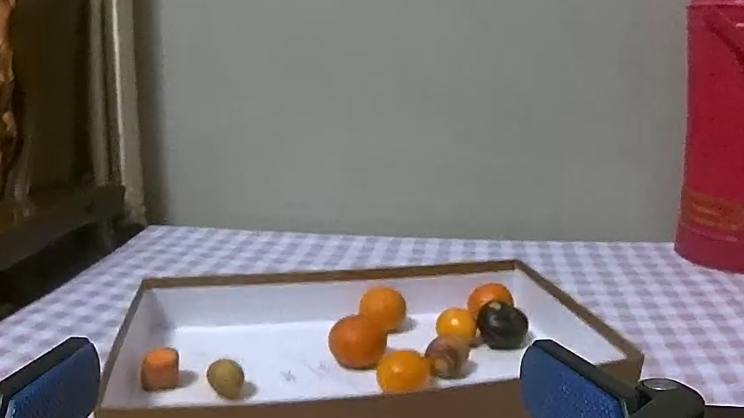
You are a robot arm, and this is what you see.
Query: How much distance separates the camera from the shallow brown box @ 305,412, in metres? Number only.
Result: 0.327
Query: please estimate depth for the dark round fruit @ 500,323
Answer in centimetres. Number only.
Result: 46.8
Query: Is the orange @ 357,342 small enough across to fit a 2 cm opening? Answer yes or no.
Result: no
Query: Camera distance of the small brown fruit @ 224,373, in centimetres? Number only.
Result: 40.7
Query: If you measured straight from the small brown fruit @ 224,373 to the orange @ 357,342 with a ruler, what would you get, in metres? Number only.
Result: 0.097
